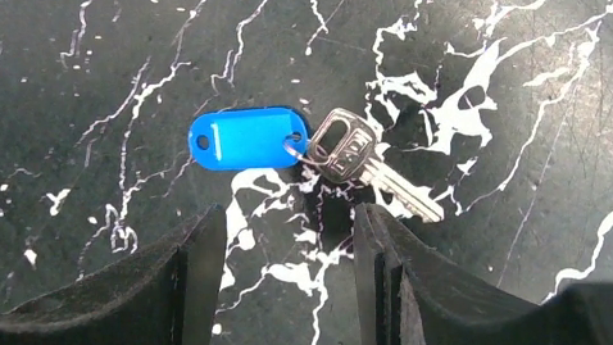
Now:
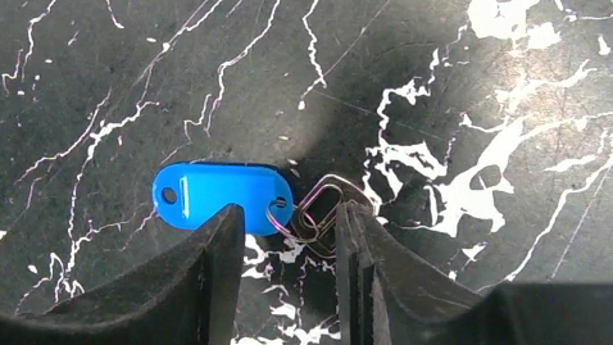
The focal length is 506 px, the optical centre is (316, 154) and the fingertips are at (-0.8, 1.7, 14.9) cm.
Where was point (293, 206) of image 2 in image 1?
[307, 140]
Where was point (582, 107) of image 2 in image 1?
[550, 25]
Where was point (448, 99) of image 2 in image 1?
[432, 32]
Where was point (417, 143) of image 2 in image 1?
[409, 73]
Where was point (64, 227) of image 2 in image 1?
[117, 180]
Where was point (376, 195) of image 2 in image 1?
[378, 123]
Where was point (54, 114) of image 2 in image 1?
[104, 82]
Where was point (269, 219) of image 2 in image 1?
[288, 152]
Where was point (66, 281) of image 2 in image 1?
[120, 228]
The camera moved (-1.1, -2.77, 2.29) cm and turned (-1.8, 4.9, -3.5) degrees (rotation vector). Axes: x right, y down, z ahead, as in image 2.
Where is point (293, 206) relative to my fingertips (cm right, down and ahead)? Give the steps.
Same point in image 1: (307, 140)
Lens distortion: small
Without the rotation = (307, 140) rotated by (1.8, -4.9, 3.5) degrees = (265, 122)
Parallax in y = 122 − 206 = -84 px
Pixels from centre = 122 − 154 = -32 px
Depth = (focal length × move down − pixels from centre × move ahead) / parallax = (506 × (-2.77) − (-32) × 2.29) / (-84) = (-1401.62 − (-73.28)) / (-84) = -1328.34 / (-84) = 15.8 cm
Right of the camera = (x − centre x) × depth / focal length = (293 − 316) × 15.8 / 506 = -0.7 cm
Down from the camera = (y − centre y) × depth / focal length = (206 − 154) × 15.8 / 506 = 1.6 cm
Offset = (right, down, depth) − fingertips = (-0.7, 1.6, 15.8) − (-0.8, 1.7, 14.9) = (0.1, -0.1, 0.9) cm
Would closing now pinch that exact spot? maybe
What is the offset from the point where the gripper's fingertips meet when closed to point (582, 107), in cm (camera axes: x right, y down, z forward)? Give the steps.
Same point in image 1: (550, 25)
Lens distortion: small
Without the rotation = (550, 25) rotated by (1.8, -4.9, 3.5) degrees = (509, 26)
Parallax in y = 26 − 107 = -81 px
Pixels from centre = 26 − 154 = -128 px
Depth = (focal length × move down − pixels from centre × move ahead) / parallax = (506 × (-2.77) − (-128) × 2.29) / (-81) = (-1401.62 − (-293.12)) / (-81) = -1108.5 / (-81) = 13.7 cm
Right of the camera = (x − centre x) × depth / focal length = (582 − 316) × 13.7 / 506 = 7.2 cm
Down from the camera = (y − centre y) × depth / focal length = (107 − 154) × 13.7 / 506 = -1.3 cm
Offset = (right, down, depth) − fingertips = (7.2, -1.3, 13.7) − (-0.8, 1.7, 14.9) = (8.0, -3.0, -1.2) cm
Would closing now pinch that exact spot? no
